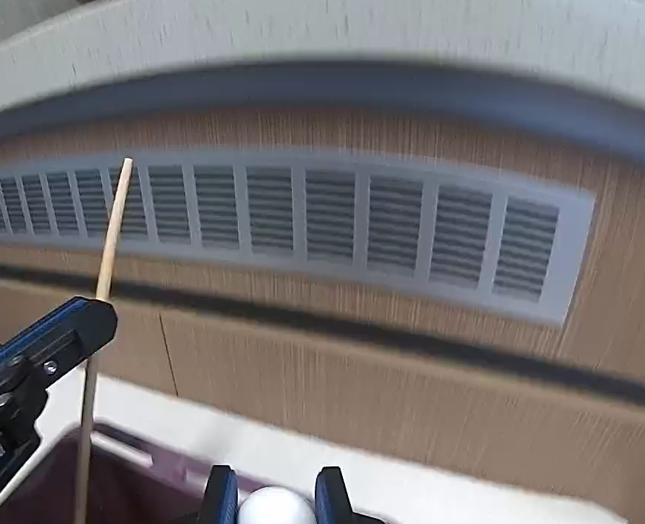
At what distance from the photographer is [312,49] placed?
207 millimetres

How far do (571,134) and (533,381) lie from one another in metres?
0.16

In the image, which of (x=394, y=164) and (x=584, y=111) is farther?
(x=394, y=164)

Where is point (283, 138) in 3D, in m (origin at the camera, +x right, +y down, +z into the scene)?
(-0.021, -0.072, 0.257)

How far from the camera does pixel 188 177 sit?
0.938 ft

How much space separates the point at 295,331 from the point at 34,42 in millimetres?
284

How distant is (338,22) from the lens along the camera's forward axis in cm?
19.8

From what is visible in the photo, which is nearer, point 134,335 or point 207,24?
point 207,24

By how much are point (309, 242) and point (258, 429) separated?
170 mm

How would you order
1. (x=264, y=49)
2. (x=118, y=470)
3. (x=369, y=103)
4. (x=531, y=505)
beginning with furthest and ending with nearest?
1. (x=531, y=505)
2. (x=369, y=103)
3. (x=264, y=49)
4. (x=118, y=470)

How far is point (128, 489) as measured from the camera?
196mm

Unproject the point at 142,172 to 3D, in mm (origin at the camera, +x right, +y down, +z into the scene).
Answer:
(-121, -66, 296)

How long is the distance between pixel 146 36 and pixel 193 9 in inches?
1.33

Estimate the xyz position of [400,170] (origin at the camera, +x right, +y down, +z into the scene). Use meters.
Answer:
(0.042, -0.051, 0.244)

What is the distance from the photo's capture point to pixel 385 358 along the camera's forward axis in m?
0.30

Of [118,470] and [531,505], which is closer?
[118,470]

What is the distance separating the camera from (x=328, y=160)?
0.25 m

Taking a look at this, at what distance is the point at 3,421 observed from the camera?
8.7 centimetres

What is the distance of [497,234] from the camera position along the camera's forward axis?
0.24 metres

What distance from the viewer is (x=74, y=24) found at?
23.2 centimetres

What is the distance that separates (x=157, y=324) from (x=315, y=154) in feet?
0.65

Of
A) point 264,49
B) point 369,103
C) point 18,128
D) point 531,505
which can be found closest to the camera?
point 264,49

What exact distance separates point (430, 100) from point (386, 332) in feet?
0.49
